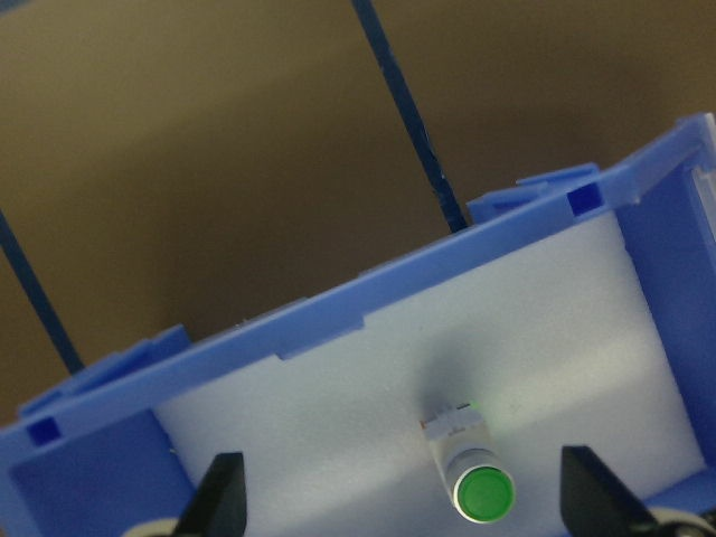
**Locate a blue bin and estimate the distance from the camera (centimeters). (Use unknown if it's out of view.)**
<336, 324>, 17cm

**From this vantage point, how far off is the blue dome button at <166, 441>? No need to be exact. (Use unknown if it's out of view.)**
unknown

